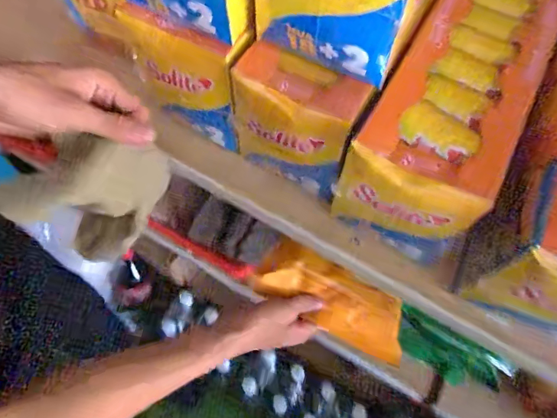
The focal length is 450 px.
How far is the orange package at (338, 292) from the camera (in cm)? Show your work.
Edges: (256, 268), (401, 350)
Real size: about 21.1 cm
Size in the image = sqrt((401 - 256)^2 + (350 - 268)^2) = 167 px
Depth = focal length * real size / size in the image = 450 * 21.1 / 167 = 56.9 cm
